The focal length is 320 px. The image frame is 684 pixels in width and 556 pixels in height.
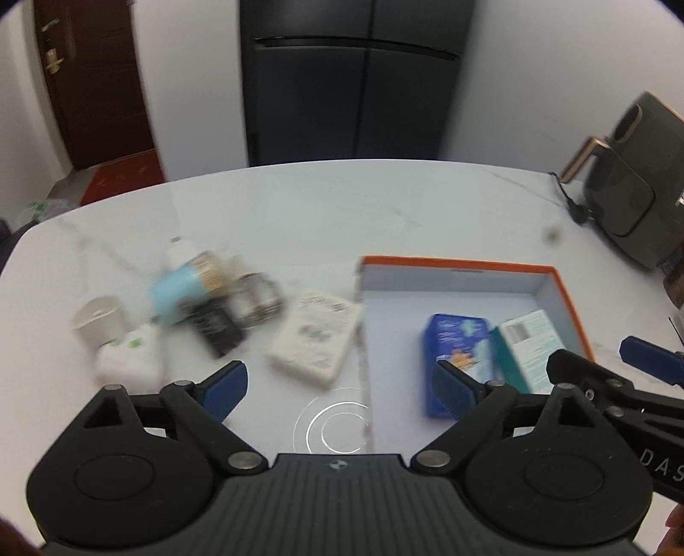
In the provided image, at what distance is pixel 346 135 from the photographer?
1.189 metres

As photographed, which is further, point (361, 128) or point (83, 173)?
point (83, 173)

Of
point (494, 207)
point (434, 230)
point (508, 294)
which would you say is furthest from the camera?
point (494, 207)

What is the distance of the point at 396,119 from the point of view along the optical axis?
1.163 metres

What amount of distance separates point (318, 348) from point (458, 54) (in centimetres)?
131.6

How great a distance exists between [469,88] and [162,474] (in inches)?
57.58

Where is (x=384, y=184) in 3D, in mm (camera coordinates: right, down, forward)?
(62, -157, 441)

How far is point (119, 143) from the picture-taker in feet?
5.262

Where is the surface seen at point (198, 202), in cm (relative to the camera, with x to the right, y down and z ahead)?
(-19.3, -12.4, 39.1)

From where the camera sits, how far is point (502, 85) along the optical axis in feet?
2.877

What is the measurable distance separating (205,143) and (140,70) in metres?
0.403

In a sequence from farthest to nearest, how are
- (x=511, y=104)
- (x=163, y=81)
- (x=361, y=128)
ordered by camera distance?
1. (x=361, y=128)
2. (x=511, y=104)
3. (x=163, y=81)

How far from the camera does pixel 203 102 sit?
0.899m

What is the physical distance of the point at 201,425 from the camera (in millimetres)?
72

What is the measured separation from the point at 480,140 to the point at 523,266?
3.483 ft

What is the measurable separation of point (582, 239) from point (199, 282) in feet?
1.887

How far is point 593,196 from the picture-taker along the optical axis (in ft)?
1.466

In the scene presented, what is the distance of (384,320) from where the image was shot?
30.4 centimetres

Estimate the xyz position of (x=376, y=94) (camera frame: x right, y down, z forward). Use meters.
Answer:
(0.135, -0.769, 1.055)

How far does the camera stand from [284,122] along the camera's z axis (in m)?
1.083

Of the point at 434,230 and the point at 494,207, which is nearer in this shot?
the point at 434,230

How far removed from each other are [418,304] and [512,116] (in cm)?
101.7

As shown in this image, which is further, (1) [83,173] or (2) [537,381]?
(1) [83,173]
